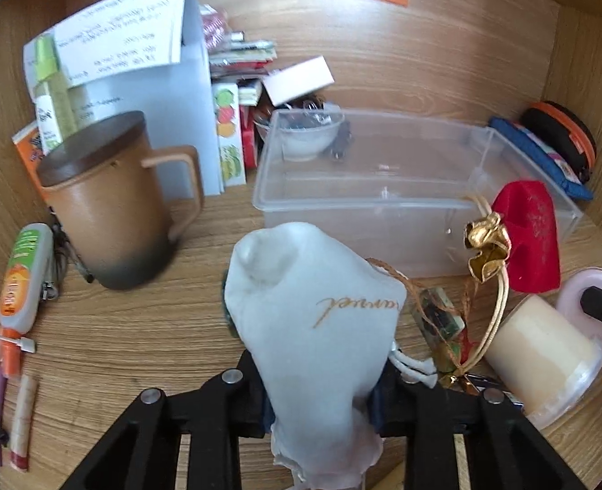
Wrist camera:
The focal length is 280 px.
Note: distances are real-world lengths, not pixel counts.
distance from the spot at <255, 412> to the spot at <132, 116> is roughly 0.19 m
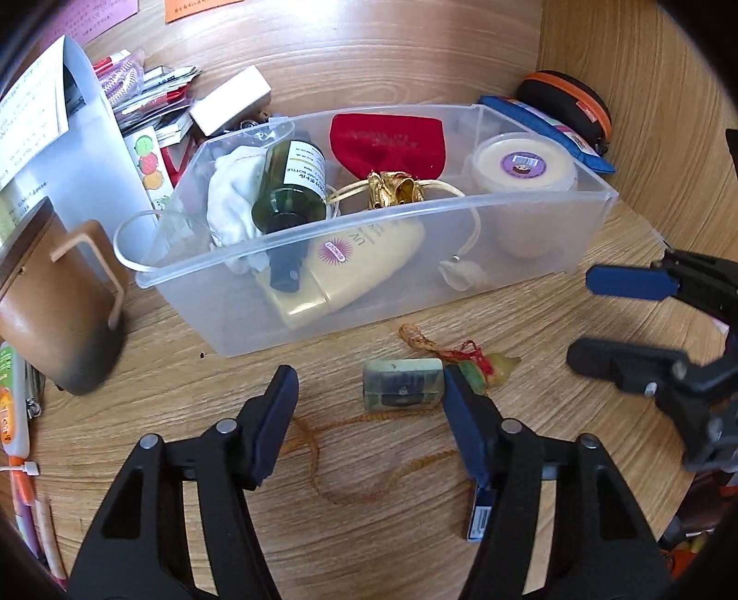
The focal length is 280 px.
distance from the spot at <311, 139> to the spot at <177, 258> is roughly 0.15 m
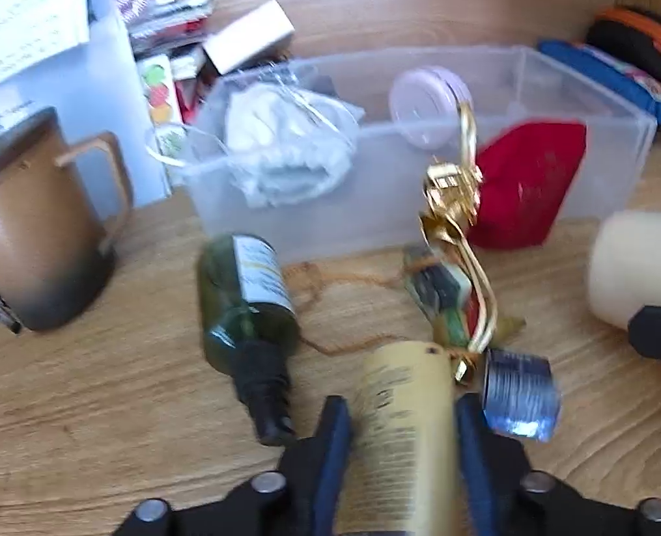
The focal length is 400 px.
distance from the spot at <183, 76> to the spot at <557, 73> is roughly 0.28 m
